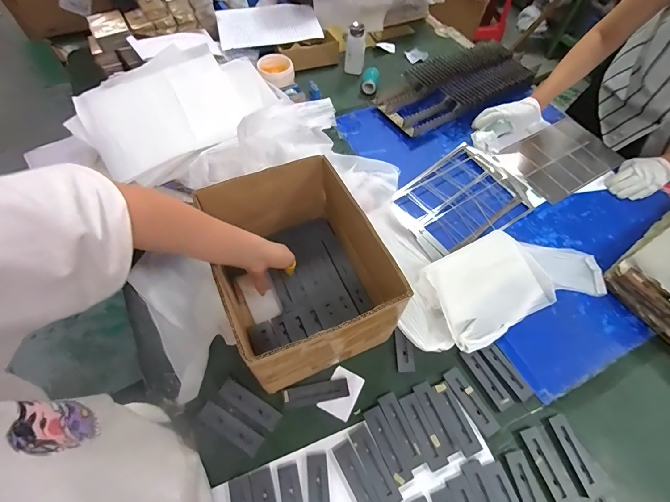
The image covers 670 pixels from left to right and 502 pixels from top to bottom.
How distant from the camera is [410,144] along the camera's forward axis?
2.866 ft

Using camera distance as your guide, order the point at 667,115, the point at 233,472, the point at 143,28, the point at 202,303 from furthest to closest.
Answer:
the point at 143,28, the point at 667,115, the point at 202,303, the point at 233,472

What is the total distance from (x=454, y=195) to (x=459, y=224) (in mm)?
70

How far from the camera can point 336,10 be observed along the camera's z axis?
105.7 centimetres

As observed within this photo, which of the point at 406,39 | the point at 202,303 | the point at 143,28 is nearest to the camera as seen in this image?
the point at 202,303

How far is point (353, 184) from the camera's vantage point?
0.716m

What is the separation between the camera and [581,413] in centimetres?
55.6

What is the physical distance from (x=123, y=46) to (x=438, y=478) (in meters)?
1.235

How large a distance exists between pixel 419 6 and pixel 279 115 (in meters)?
0.827

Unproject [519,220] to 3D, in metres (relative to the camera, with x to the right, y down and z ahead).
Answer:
(0.412, -0.068, 0.756)

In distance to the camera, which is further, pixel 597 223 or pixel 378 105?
pixel 378 105

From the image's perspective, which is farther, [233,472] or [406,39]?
[406,39]

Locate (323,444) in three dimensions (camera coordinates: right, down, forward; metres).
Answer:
(-0.019, 0.303, 0.530)

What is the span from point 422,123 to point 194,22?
2.405ft

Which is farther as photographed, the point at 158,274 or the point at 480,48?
the point at 480,48

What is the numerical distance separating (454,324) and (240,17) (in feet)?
3.444

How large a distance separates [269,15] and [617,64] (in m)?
1.012

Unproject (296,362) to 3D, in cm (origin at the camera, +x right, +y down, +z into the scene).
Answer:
(-5.2, 15.2, 46.0)

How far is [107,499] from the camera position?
24.0 centimetres

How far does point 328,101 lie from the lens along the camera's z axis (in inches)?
27.44

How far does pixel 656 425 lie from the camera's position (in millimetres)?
560

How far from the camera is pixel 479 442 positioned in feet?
1.738

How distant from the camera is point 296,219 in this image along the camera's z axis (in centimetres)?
69.0
